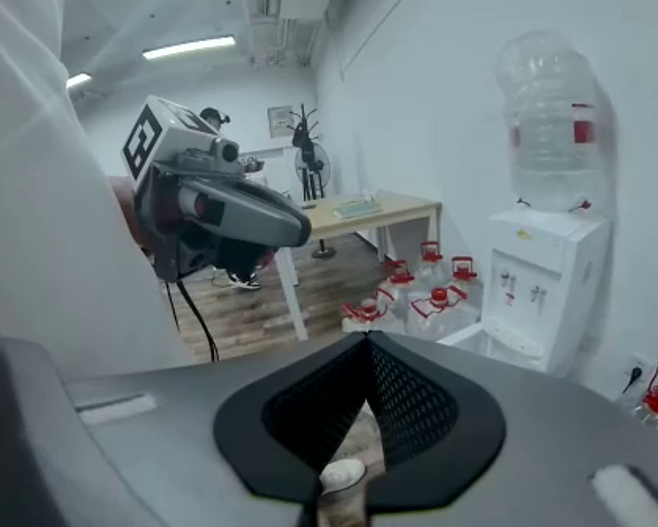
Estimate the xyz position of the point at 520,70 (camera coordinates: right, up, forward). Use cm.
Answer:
(48.3, 48.8, 35.8)

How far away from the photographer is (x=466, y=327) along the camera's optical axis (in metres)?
0.830

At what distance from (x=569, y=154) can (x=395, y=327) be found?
2.717 ft

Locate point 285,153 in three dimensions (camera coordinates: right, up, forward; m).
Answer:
(-0.854, 2.003, 4.112)

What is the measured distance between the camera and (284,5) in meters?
1.619

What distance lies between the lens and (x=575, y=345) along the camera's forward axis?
22.26 inches

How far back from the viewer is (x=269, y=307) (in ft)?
6.492

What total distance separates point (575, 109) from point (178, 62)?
4961 mm

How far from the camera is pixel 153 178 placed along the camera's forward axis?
173 millimetres

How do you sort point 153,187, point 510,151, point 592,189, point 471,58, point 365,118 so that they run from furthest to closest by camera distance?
1. point 365,118
2. point 471,58
3. point 510,151
4. point 592,189
5. point 153,187

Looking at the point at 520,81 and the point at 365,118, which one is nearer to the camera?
the point at 520,81

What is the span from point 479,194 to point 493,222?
1.452 feet

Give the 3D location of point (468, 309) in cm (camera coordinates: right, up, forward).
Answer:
(54.5, -20.1, 85.4)

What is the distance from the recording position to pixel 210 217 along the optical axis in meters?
0.181

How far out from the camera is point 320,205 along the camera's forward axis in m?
1.653

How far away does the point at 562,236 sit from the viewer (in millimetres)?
397

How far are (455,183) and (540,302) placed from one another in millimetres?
792

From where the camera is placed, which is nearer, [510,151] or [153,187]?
[153,187]

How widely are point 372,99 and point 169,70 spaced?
12.719ft

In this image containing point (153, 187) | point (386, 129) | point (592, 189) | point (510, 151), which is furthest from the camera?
point (386, 129)

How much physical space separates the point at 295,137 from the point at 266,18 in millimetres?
1805

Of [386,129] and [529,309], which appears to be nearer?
[529,309]

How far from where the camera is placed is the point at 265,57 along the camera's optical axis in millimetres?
3198
